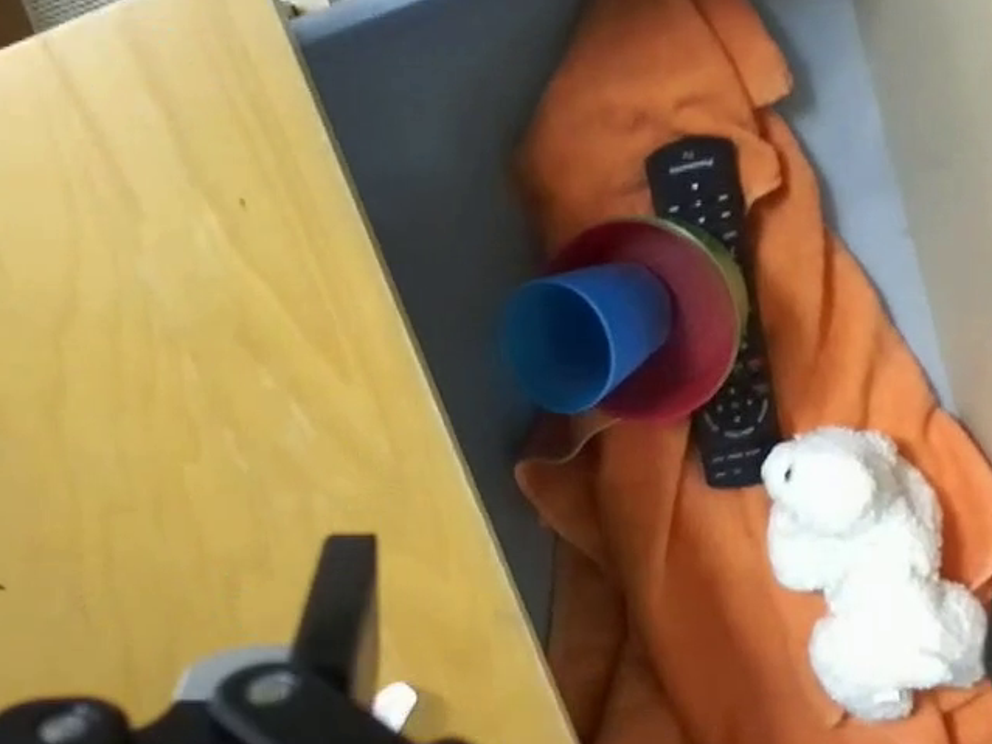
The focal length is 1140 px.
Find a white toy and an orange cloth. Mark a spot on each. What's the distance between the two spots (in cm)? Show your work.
White toy: pixel (853, 522), depth ≈ 65.6 cm
Orange cloth: pixel (722, 743), depth ≈ 78.7 cm
Offset across the image ≈ 16.7 cm
Depth offset = 78.7 - 65.6 = 13.1 cm
Total distance = √(offset across the image² + depth offset²) = √(16.7² + 13.1²) = 21.2 cm
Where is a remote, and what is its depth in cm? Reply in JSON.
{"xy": [694, 165], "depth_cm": 65.0}
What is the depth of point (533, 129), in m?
0.67
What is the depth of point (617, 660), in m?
0.79
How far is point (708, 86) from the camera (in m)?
0.64
